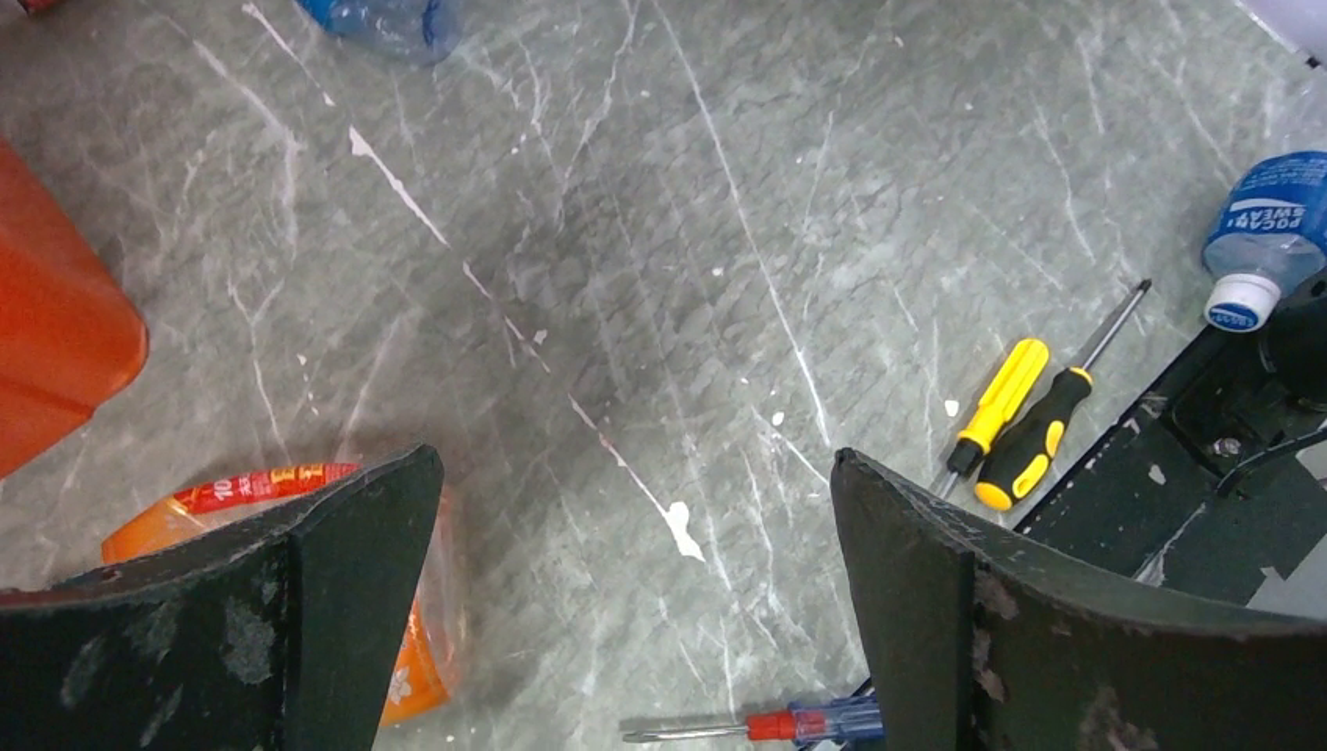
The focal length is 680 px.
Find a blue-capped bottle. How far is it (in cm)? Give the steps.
Position in the image: (407, 30)
Endpoints: (329, 32), (459, 32)
Span in the image = 459 − 329 = 130 px
Real span ≈ 7.7 cm
Depth = focal length × real span / span in the image = 680 × 7.7 / 130 = 40.3 cm
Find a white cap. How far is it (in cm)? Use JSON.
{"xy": [1246, 296], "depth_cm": 39.8}
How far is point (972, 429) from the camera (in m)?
0.382
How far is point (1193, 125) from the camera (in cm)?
48.0
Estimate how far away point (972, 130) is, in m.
0.456
